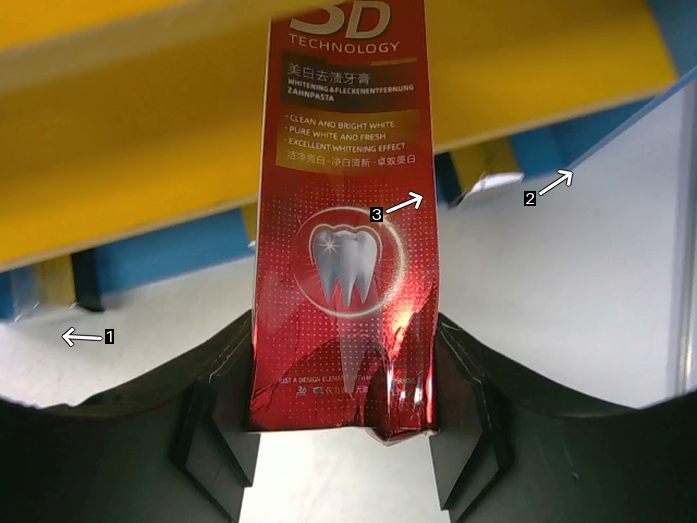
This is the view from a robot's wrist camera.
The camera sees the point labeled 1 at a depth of 36.0 cm.
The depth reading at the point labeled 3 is 13.4 cm.
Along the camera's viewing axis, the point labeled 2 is 36.3 cm out.
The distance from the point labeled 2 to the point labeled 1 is 45.1 cm.
